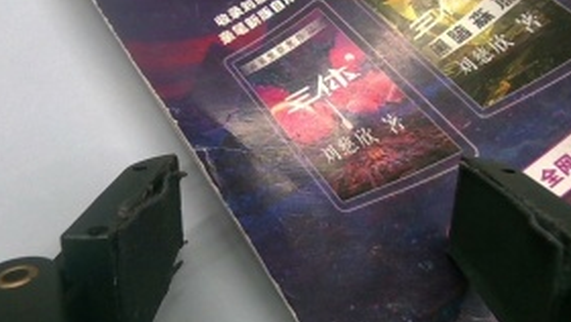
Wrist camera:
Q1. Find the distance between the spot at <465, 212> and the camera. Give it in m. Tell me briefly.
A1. Maybe 0.086 metres.

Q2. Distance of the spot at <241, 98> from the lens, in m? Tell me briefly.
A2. 0.125 metres, roughly.

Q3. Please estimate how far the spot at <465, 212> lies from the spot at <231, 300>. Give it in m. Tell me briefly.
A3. It's about 0.053 metres.

